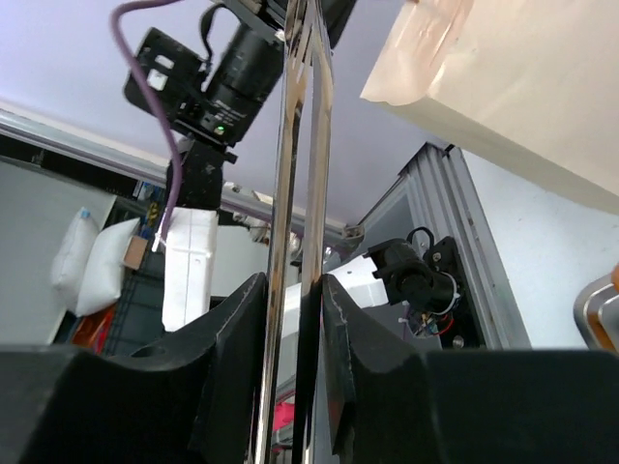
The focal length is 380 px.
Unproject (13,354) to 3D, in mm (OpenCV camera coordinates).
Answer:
(-27, 10, 34)

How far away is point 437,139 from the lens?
741 millimetres

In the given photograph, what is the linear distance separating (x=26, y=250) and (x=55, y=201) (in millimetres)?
436

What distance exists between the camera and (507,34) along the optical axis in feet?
0.766

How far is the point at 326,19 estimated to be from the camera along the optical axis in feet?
1.052

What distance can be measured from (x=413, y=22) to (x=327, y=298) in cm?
30.7

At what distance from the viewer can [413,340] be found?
64.0cm

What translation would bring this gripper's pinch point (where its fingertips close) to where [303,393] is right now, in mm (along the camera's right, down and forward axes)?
(4, 33, -29)

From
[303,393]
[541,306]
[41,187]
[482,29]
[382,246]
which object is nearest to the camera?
[303,393]

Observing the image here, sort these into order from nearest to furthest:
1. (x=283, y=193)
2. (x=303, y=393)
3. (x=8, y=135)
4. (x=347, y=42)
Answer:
1. (x=303, y=393)
2. (x=283, y=193)
3. (x=347, y=42)
4. (x=8, y=135)

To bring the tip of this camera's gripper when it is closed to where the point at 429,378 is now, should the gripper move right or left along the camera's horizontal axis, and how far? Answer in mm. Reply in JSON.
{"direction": "right", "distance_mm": 17}

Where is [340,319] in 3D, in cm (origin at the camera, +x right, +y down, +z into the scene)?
(0.8, 2.1, 9.6)

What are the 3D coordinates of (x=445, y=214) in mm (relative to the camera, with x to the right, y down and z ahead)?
(239, -42, 668)

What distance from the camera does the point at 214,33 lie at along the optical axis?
0.588 metres

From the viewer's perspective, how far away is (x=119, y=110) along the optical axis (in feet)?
2.282

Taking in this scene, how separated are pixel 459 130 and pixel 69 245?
8.815 ft

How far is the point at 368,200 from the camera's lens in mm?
876

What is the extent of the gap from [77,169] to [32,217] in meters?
2.252

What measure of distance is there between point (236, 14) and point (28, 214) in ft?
9.558

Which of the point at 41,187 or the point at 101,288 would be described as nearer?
the point at 101,288

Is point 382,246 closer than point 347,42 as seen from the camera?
Yes

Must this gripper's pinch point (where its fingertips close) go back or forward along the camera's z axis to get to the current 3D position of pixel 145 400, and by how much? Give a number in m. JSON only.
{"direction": "back", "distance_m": 0.102}

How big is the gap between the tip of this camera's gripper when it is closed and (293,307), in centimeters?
37.9

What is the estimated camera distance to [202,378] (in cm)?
6.2

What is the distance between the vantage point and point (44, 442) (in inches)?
1.19

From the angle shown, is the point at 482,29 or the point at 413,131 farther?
the point at 413,131

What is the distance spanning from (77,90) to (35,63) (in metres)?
0.068
